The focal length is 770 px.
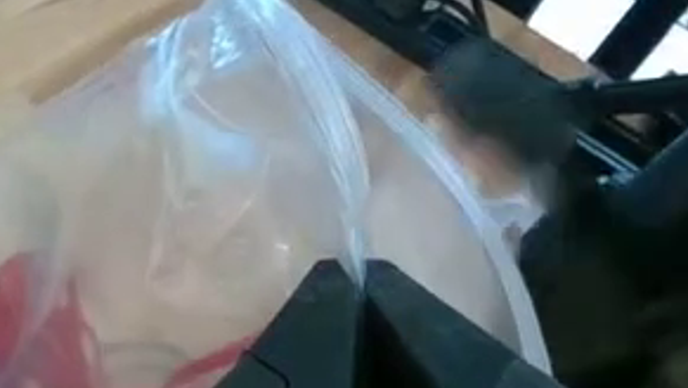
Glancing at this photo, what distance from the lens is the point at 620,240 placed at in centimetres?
22.0

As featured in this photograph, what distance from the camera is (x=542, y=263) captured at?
8.75 inches

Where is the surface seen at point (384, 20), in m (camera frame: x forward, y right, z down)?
(0.618, 0.030, -0.140)

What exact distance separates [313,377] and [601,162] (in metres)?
0.568

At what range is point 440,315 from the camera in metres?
0.086

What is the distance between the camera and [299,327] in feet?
0.268

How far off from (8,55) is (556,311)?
361 millimetres

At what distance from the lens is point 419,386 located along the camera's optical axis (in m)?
0.071

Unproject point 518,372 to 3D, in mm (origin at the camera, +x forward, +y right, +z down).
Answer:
(73, 16, 16)

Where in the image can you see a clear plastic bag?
(187, 185)

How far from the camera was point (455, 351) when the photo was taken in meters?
0.077

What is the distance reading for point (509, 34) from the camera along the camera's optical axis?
0.716 m

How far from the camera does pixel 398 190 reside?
0.468 ft

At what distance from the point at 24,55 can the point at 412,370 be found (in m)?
0.436
